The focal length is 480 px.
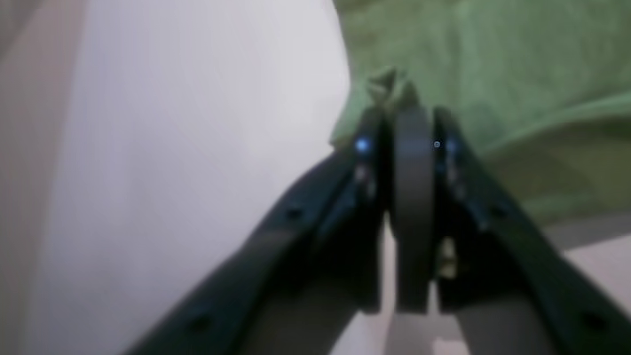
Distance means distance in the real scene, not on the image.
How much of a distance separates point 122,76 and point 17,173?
4.58 inches

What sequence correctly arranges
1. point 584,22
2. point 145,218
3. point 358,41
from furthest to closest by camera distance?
point 145,218 → point 358,41 → point 584,22

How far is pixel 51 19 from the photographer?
0.31 meters

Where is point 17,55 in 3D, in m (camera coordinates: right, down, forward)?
(-0.184, -0.078, 0.338)

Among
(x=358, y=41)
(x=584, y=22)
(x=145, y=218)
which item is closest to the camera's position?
(x=584, y=22)

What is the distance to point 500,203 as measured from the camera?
81 millimetres

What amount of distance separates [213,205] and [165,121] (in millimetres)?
52

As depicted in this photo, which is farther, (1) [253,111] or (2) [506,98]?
(1) [253,111]

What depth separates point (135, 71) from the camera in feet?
0.80

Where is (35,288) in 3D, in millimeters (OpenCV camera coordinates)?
(-149, 60, 294)

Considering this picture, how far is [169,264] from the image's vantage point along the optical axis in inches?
8.29

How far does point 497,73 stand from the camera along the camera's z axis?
0.12m

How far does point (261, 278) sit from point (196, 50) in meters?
0.16

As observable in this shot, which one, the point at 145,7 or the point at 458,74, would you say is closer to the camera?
the point at 458,74

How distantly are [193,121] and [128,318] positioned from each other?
91mm

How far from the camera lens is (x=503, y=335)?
73 millimetres

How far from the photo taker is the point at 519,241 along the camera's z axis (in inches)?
2.79

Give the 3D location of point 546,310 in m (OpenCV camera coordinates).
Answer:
(0.030, 0.017, 0.058)

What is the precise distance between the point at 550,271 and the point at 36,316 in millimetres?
294

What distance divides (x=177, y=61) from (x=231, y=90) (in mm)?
42

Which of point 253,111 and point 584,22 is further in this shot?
point 253,111

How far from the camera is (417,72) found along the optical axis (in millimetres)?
137

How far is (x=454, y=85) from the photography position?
130 millimetres
